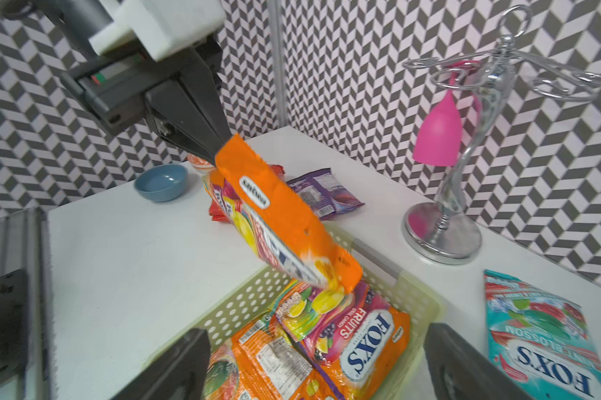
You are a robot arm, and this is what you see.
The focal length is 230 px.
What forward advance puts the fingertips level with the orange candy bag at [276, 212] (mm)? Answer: 68 millimetres
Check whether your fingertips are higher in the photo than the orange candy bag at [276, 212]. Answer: no
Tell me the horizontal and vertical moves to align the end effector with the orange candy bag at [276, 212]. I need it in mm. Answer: left 19 millimetres, up 13 millimetres
